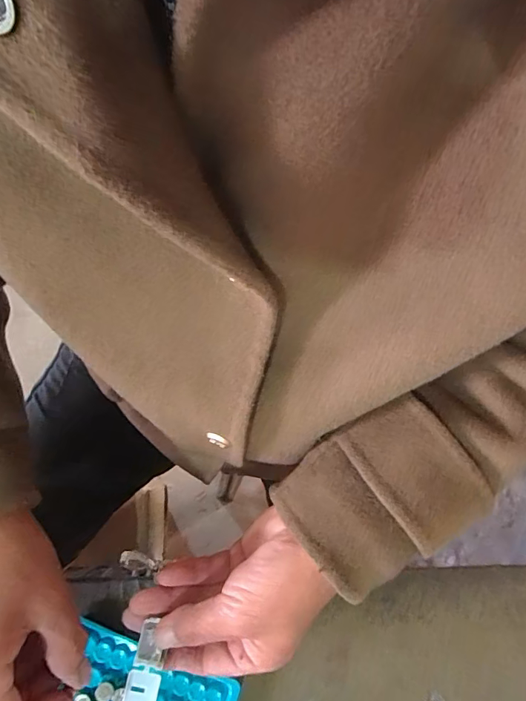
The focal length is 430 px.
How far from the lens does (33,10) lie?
0.098 m

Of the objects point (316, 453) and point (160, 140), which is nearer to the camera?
point (160, 140)

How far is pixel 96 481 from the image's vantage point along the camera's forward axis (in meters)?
0.431

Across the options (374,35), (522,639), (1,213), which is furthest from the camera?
(522,639)

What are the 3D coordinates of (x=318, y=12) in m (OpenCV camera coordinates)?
(0.013, -0.082, 0.113)

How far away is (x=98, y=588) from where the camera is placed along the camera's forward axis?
29.3 centimetres

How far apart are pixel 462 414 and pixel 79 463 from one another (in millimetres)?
349

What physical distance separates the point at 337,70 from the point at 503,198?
74 millimetres

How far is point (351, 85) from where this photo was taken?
12.0 centimetres

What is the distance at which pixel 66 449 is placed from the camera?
40.7cm

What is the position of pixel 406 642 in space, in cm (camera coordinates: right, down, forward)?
(10.1, 20.6, 29.7)

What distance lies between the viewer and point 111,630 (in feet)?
0.919

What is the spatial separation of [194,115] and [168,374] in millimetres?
130

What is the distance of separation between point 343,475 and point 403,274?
0.393 ft

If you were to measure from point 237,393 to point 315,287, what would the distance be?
2.58 inches

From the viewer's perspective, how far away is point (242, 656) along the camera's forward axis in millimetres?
242

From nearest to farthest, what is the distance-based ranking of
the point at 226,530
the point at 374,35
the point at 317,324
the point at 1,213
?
the point at 374,35, the point at 1,213, the point at 317,324, the point at 226,530

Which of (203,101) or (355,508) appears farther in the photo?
(355,508)

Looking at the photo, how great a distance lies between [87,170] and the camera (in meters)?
0.116

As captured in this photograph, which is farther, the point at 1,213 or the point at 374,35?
the point at 1,213

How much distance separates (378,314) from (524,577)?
0.880 feet

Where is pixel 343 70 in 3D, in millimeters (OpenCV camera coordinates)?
(20, -71, 118)

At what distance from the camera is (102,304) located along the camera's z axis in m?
0.211
